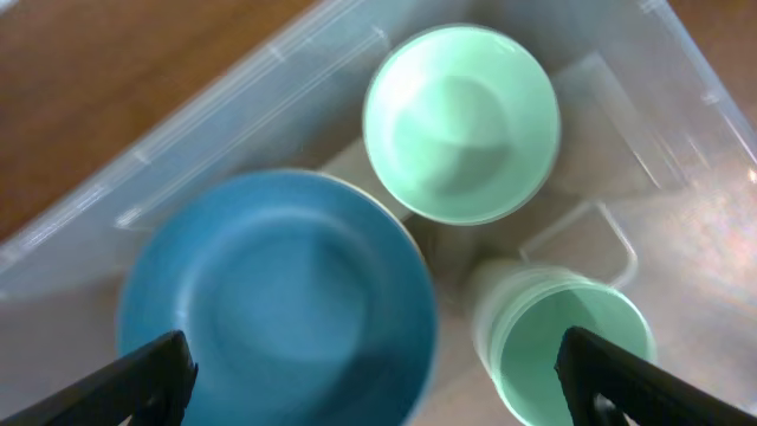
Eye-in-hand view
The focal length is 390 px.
Q: Quick check: the blue bowl seen at x=279, y=271 or the container seen at x=636, y=218, which is closer to the claw?
A: The blue bowl sits closer.
Q: How far the fingers are from the mint green bowl seen at x=461, y=114 in cm?
A: The gap is 22.4 cm.
